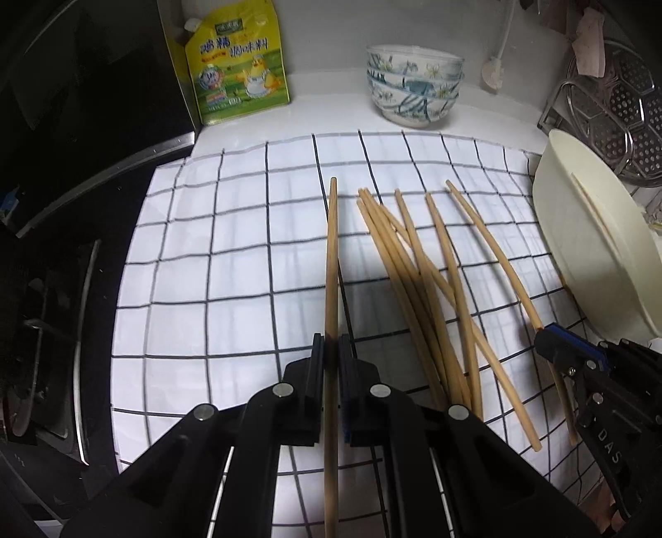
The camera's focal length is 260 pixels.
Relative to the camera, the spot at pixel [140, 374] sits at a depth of 12.9 centimeters.
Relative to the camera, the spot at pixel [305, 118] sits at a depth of 27.5 centimeters.
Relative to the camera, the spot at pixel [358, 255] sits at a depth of 18.2 centimeters.
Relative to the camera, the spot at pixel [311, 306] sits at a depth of 16.5 centimeters.
